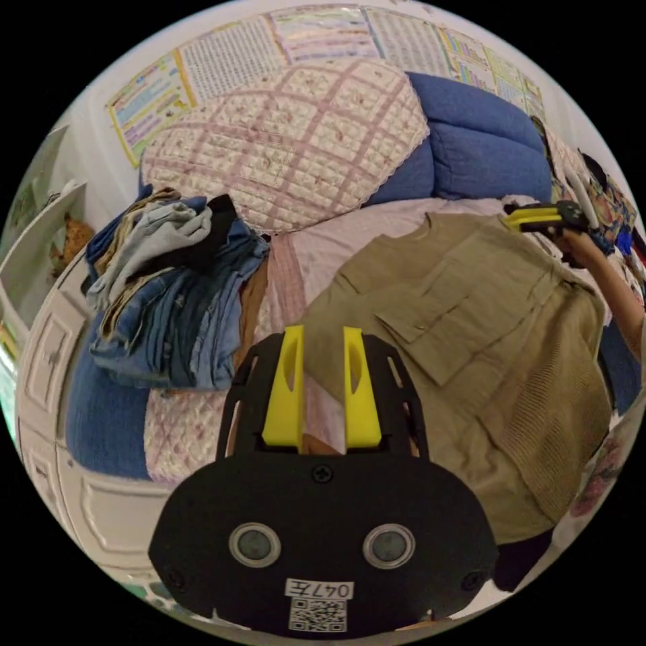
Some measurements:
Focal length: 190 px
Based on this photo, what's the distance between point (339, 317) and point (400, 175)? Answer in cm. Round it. 73
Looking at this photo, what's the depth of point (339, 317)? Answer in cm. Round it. 46
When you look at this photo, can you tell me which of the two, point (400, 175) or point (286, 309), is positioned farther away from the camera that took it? point (400, 175)
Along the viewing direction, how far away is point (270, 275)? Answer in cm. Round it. 63
